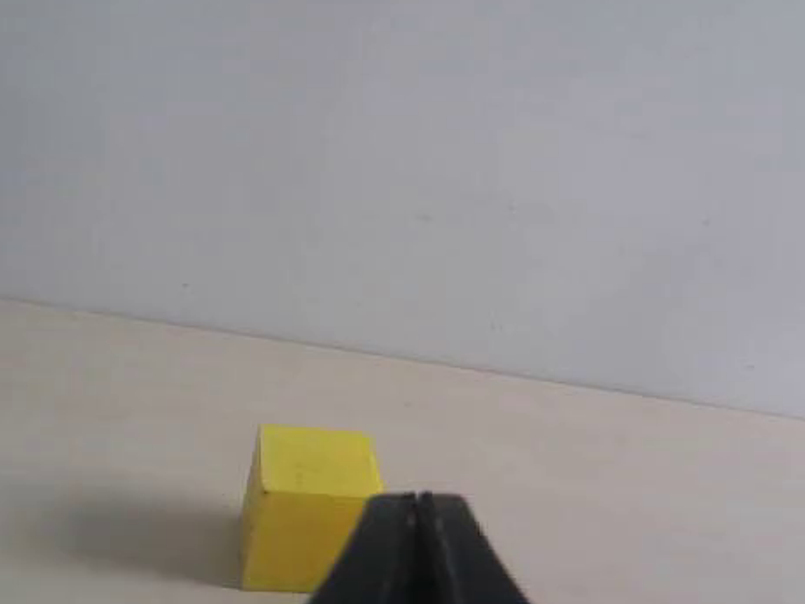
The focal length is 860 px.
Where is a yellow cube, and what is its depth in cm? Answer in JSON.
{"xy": [315, 477], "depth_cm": 42.1}
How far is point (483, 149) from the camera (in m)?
0.655
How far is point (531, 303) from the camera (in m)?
0.720
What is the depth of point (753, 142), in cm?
67.7
